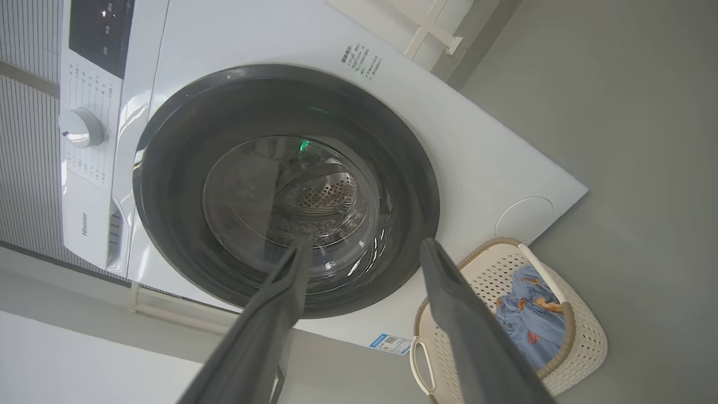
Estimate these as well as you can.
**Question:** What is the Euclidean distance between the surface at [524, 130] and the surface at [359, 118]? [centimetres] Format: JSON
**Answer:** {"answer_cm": 54.8}

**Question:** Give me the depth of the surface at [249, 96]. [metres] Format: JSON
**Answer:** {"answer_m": 0.334}

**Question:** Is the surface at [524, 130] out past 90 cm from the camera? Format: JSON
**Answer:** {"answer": false}

